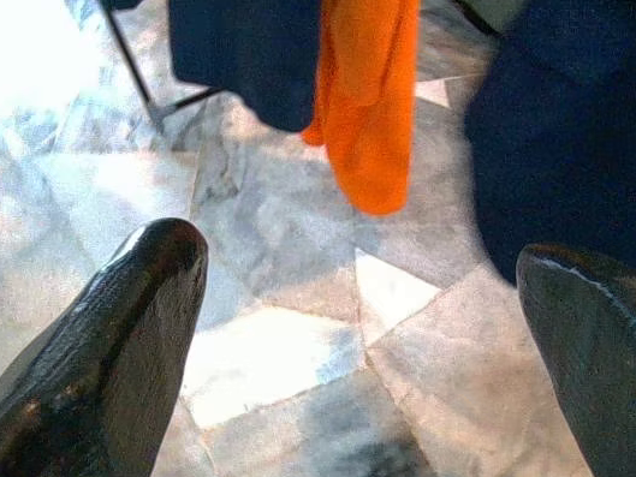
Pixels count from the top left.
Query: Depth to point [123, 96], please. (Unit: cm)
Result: 105.8
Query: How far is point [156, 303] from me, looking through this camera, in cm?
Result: 7.3
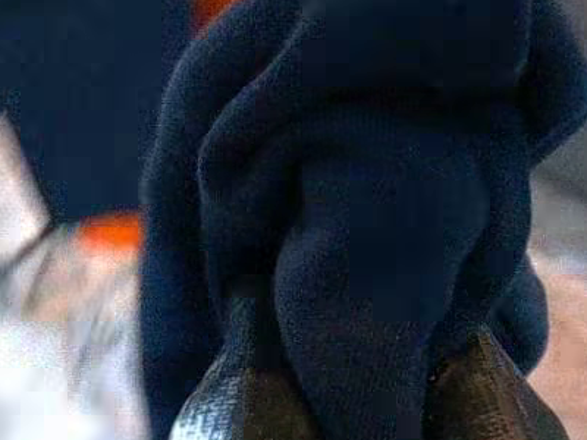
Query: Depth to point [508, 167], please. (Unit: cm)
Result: 6.9
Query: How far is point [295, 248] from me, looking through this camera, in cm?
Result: 6.8
